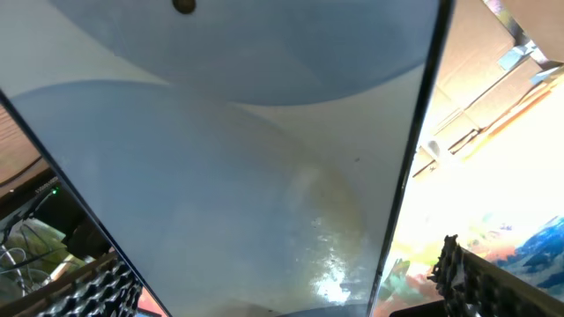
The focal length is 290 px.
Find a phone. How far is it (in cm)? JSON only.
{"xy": [218, 114], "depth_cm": 5.9}
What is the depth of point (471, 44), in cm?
76.5
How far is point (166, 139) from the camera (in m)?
0.062
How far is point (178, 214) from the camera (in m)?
0.070
